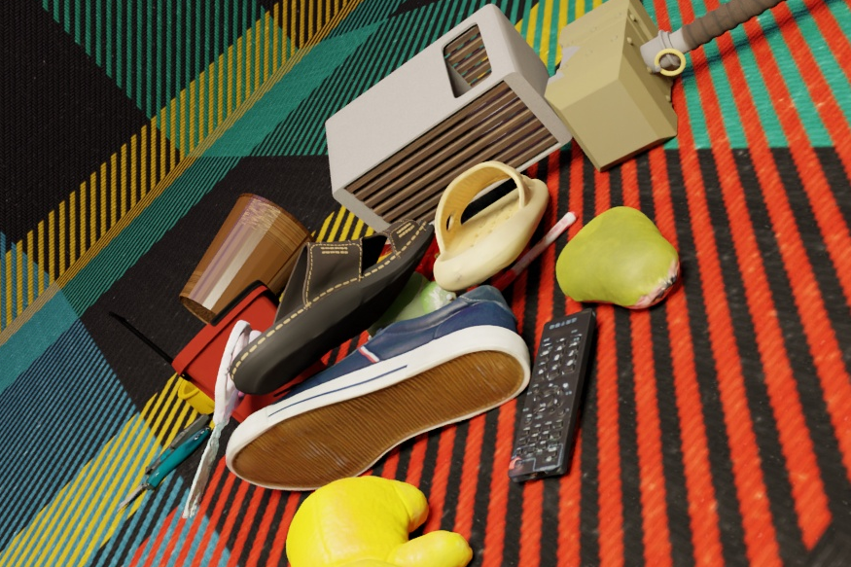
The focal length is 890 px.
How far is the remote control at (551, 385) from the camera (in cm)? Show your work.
Edge pixels: (568, 315), (536, 478)
Physical size parallel to the image plane: about 12.2 cm
Size in the image = sqrt((568 - 536)^2 + (478 - 315)^2) = 166 px
Depth = focal length * physical size / size in the image = 890 * 12.2 / 166 = 65.4 cm
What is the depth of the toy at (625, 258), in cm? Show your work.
Edge pixels: (555, 264), (680, 263)
Physical size parallel to the image plane: about 9.8 cm
Size in the image = sqrt((680 - 555)^2 + (264 - 263)^2) = 125 px
Depth = focal length * physical size / size in the image = 890 * 9.8 / 125 = 69.8 cm
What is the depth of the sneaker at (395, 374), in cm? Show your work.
Edge pixels: (229, 468), (516, 326)
Physical size parallel to the image plane: about 27.7 cm
Size in the image = sqrt((516 - 229)^2 + (468 - 326)^2) = 320 px
Depth = focal length * physical size / size in the image = 890 * 27.7 / 320 = 77.0 cm
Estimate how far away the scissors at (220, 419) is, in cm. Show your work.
Edge pixels: (246, 322), (191, 518)
Physical size parallel to the image plane: about 16.9 cm
Size in the image = sqrt((246 - 191)^2 + (518 - 322)^2) = 204 px
Depth = focal length * physical size / size in the image = 890 * 16.9 / 204 = 73.7 cm
